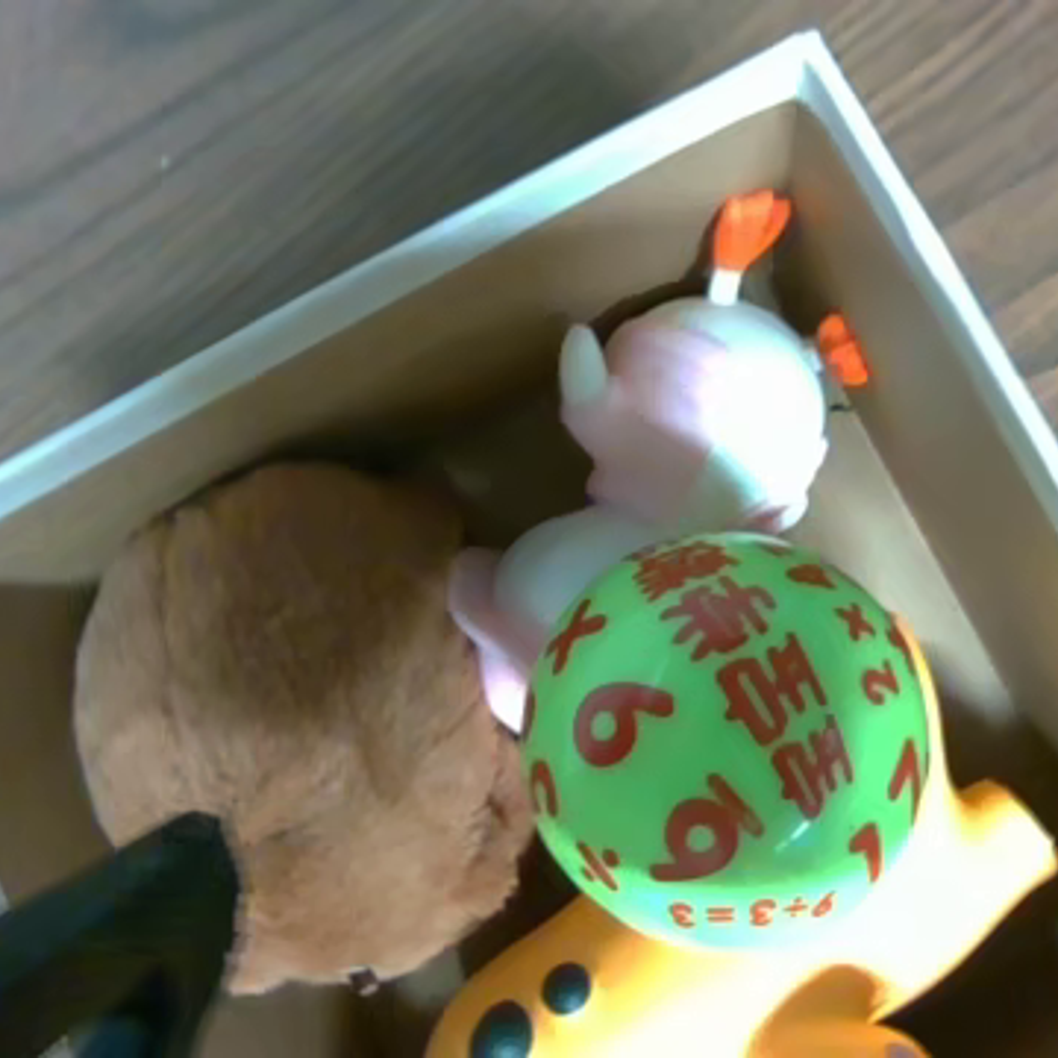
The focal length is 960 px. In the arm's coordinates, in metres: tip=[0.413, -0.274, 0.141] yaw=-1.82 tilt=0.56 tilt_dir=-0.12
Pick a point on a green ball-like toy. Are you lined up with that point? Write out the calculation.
Green ball-like toy: at (727, 747)
Where the gripper would land: (643, 819)
Gap right in the picture: about 0.010 m
Gap up in the picture: about 0.009 m
Picture right, in the arm's axes = (cos(yaw), sin(yaw)) = (cos(-1.82), sin(-1.82)) = (-0.247, -0.969)
Picture up, in the arm's axes = (-sin(yaw), cos(yaw)) = (0.969, -0.247)
Move = gap right * picture right + gap up * picture up = 0.010 * (-0.247, -0.969) + 0.009 * (0.969, -0.247) = (0.006, -0.012) m
Target = tip + move = (0.413, -0.274) + (0.006, -0.012) = (0.419, -0.286) m
Length of the move = sqrt(0.006^2 + (-0.012)^2) = 0.013 m
Lined up (within 0.02 m)? 0.013 < 0.02, so yes
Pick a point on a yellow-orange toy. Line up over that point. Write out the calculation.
Yellow-orange toy: at (595, 994)
Where the gripper would land: (643, 819)
Gap right in the picture: about -0.012 m
Gap up in the picture: about -0.042 m
Picture right, in the arm's axes = (cos(yaw), sin(yaw)) = (cos(-1.82), sin(-1.82)) = (-0.247, -0.969)
Picture up, in the arm's axes = (-sin(yaw), cos(yaw)) = (0.969, -0.247)
Move = gap right * picture right + gap up * picture up = -0.012 * (-0.247, -0.969) + (-0.042) * (0.969, -0.247) = (-0.038, 0.022) m
Target = tip + move = (0.413, -0.274) + (-0.038, 0.022) = (0.375, -0.252) m
Length of the move = sqrt((-0.038)^2 + 0.022^2) = 0.044 m
Lined up before the move (within 0.02 m)? 0.044 >= 0.02, so no
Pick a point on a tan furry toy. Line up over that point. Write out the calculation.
Tan furry toy: at (283, 709)
Where the gripper would land: (643, 819)
Gap right in the picture: about -0.064 m
Gap up in the picture: about 0.008 m
Picture right, in the arm's axes = (cos(yaw), sin(yaw)) = (cos(-1.82), sin(-1.82)) = (-0.247, -0.969)
Picture up, in the arm's axes = (-sin(yaw), cos(yaw)) = (0.969, -0.247)
Move = gap right * picture right + gap up * picture up = -0.064 * (-0.247, -0.969) + 0.008 * (0.969, -0.247) = (0.024, 0.060) m
Target = tip + move = (0.413, -0.274) + (0.024, 0.060) = (0.437, -0.214) m
Length of the move = sqrt(0.024^2 + 0.060^2) = 0.065 m
Lined up before the move (within 0.02 m)? 0.065 >= 0.02, so no
